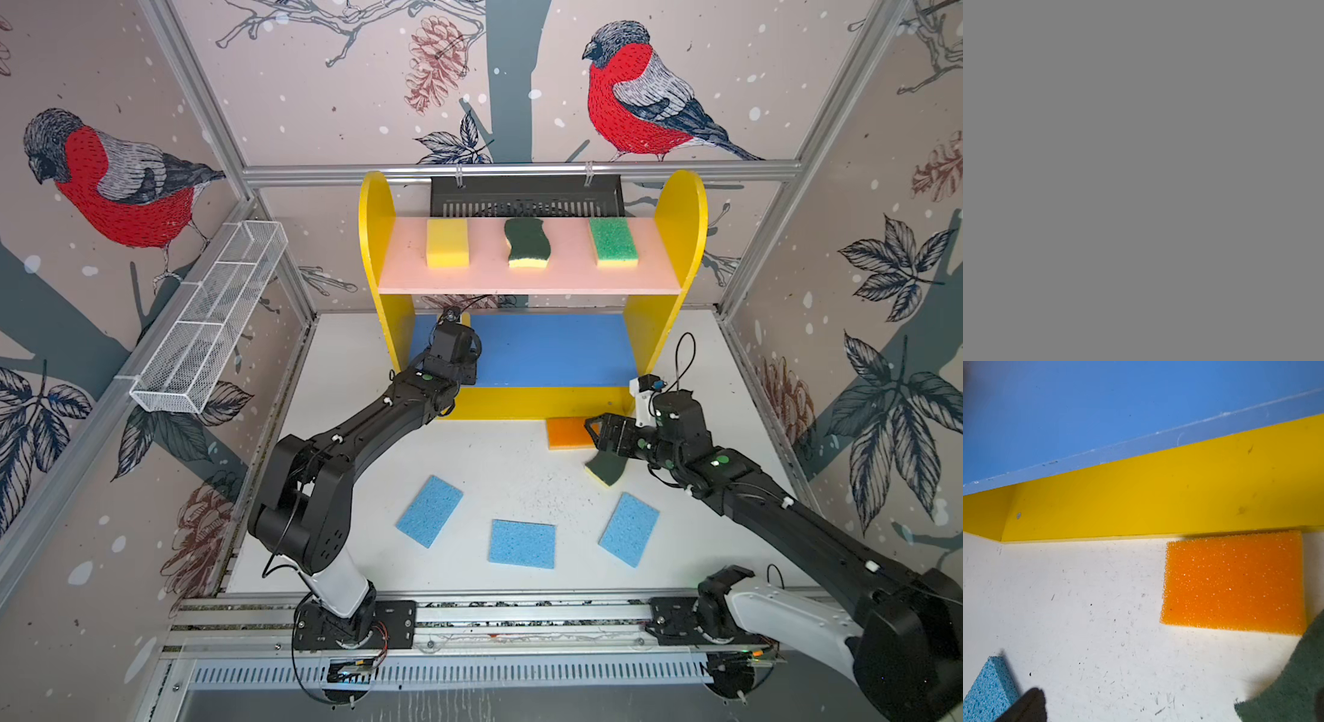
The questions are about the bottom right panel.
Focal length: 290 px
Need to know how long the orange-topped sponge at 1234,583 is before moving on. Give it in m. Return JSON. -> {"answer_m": 0.113}
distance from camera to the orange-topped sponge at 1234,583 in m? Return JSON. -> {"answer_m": 0.222}
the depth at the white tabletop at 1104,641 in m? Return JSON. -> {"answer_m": 0.295}
